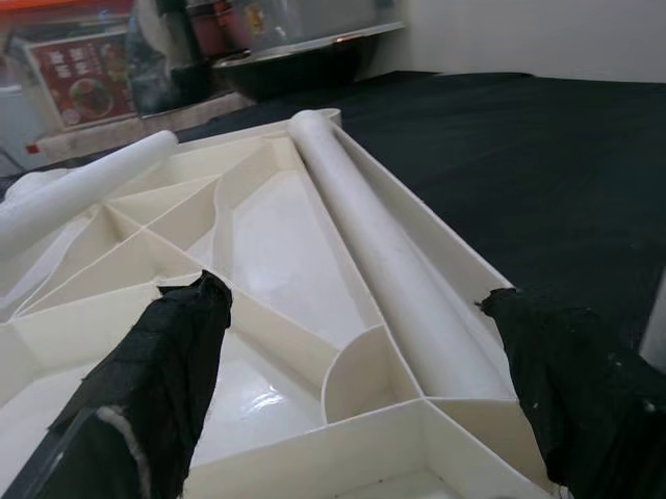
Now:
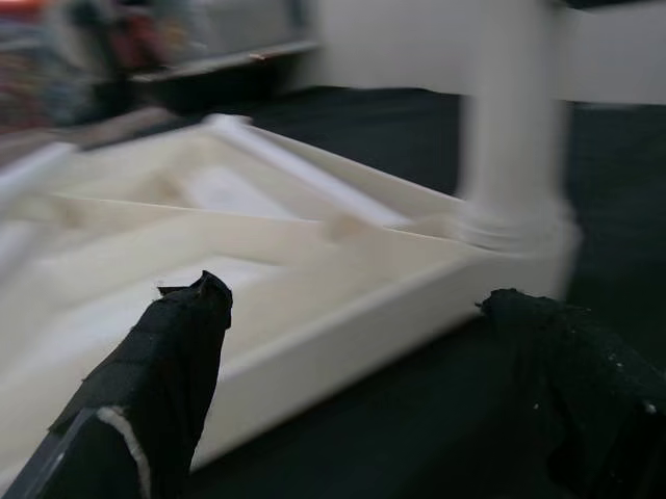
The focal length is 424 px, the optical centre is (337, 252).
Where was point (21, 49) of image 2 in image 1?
[113, 38]
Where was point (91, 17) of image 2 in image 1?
[177, 3]
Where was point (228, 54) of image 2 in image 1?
[310, 38]
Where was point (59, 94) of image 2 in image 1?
[145, 81]
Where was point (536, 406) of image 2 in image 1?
on the gripper
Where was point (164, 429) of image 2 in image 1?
on the gripper
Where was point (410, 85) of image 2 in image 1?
[506, 70]
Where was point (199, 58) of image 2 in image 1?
[280, 44]
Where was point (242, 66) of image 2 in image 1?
[325, 50]
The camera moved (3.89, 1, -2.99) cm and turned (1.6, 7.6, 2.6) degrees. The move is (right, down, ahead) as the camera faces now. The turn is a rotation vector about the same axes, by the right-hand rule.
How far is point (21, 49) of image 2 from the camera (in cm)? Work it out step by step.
Match in image 1: (113, 38)
Lens distortion: small
Corrected for the turn = (113, 38) rotated by (-1.6, -7.6, -2.6) degrees = (29, 47)
Parallax in x = 29 − 21 = 8 px, too small to triangulate
Depth ≈ 89.1 cm
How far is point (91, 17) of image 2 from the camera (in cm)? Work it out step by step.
Match in image 1: (177, 3)
Lens distortion: small
Corrected for the turn = (177, 3) rotated by (-1.6, -7.6, -2.6) degrees = (100, 13)
Parallax in x = 100 − 91 = 9 px, too small to triangulate
Depth ≈ 94.8 cm
